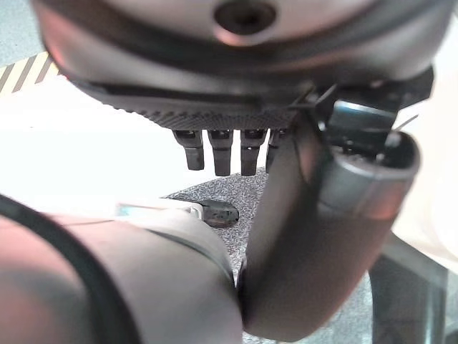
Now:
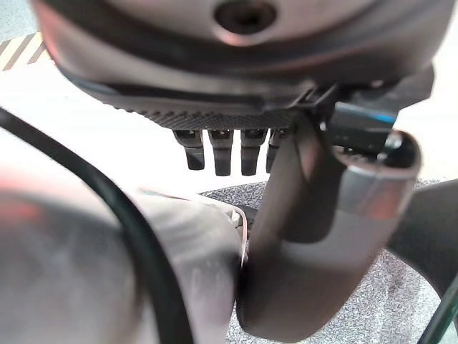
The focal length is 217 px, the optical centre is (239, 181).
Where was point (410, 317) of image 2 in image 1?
hidden
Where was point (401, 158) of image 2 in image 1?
on the gripper
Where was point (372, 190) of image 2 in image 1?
on the gripper
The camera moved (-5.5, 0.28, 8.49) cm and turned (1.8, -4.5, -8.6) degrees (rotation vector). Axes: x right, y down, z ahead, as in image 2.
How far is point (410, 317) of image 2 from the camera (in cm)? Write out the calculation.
Match in image 1: hidden, so can't triangulate
Estimated depth ≈ 54.7 cm
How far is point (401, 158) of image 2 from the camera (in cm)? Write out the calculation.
Match in image 1: it moves with the camera, so can't triangulate
Estimated depth ≈ 6.7 cm
